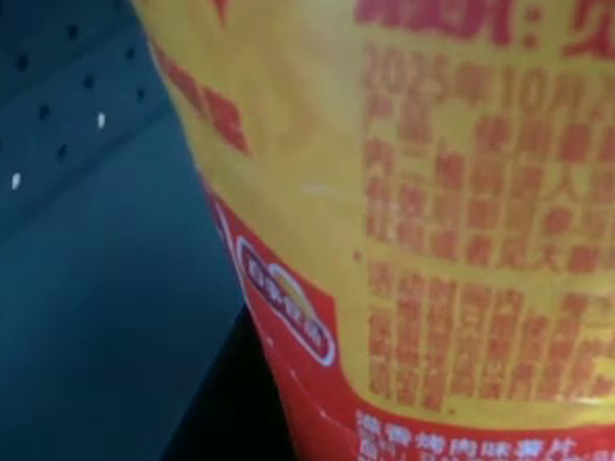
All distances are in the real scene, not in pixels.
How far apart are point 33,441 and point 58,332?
4.5 centimetres

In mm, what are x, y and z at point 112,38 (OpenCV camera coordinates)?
(-84, -84, 310)

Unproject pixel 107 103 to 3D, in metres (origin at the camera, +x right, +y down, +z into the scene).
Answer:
(-0.089, -0.057, 0.322)

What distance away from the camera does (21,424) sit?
24.9cm

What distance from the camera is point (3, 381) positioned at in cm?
26.1

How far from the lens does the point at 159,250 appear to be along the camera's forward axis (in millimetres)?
297

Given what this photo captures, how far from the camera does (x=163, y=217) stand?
0.309m

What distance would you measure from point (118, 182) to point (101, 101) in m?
0.037

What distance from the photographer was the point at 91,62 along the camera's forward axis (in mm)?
307

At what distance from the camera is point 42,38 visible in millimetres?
284

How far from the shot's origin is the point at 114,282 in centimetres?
28.8

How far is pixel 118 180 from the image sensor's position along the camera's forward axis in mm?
325

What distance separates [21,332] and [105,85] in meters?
0.115

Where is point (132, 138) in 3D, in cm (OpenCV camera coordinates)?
(-8.2, -4.4, 33.7)

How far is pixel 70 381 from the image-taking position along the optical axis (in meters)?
0.259

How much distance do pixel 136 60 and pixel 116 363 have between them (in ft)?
0.470
